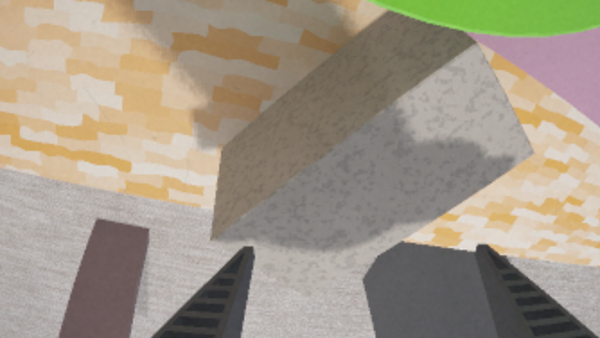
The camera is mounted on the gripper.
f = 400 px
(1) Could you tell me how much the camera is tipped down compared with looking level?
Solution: ~52°
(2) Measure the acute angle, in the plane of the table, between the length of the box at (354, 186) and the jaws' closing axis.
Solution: ~38°
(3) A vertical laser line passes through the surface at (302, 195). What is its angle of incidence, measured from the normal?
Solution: ~0°
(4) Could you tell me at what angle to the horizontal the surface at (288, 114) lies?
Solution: ~90°
